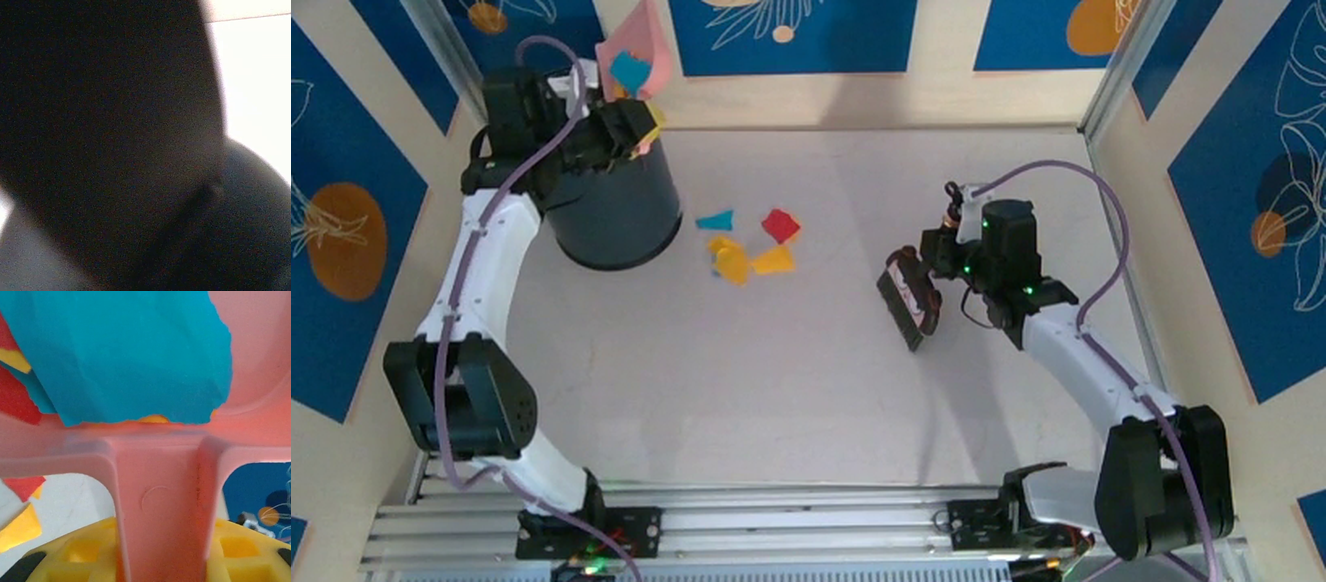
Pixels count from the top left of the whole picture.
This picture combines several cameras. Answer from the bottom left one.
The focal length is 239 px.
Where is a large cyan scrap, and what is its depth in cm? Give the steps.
Position in the image: (121, 351)
Edge pixels: (27, 358), (232, 358)
Size in the image = 232 - 27 = 205 px
Real size: about 6.4 cm
Depth = focal length * real size / size in the image = 239 * 6.4 / 205 = 7.5 cm
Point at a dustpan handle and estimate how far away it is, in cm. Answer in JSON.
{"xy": [160, 497], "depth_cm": 6.5}
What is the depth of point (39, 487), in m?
0.404
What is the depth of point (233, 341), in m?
0.083
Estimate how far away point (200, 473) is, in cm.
6.5
